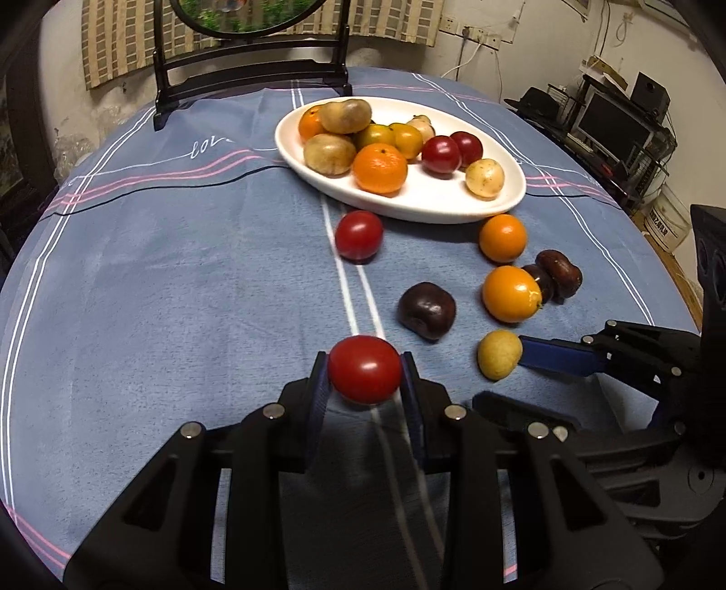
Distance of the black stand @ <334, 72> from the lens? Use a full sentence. The estimated depth of the black stand @ <334, 72> from the camera is 415 millimeters.
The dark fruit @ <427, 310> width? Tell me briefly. Edge to edge, the dark fruit @ <427, 310> spans 31 millimeters.
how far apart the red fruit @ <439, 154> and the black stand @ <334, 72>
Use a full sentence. A straight line from the red fruit @ <439, 154> to the black stand @ <334, 72> would be 364 millimeters long.
